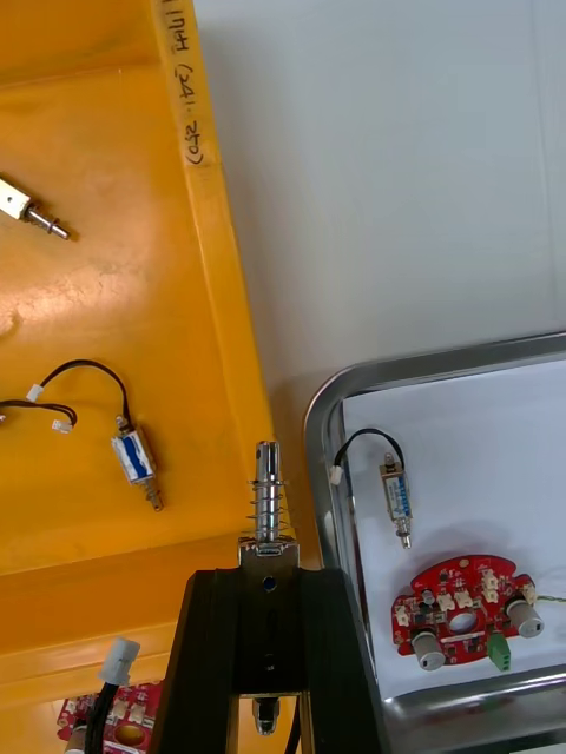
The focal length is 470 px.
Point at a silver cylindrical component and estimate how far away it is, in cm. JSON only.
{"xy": [429, 653], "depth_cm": 27.9}
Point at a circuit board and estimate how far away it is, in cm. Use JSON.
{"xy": [465, 603], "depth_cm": 28.2}
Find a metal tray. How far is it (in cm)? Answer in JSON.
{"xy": [533, 708], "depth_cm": 29.4}
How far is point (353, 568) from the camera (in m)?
0.284
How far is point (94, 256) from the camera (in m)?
0.253
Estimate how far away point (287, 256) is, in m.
0.262
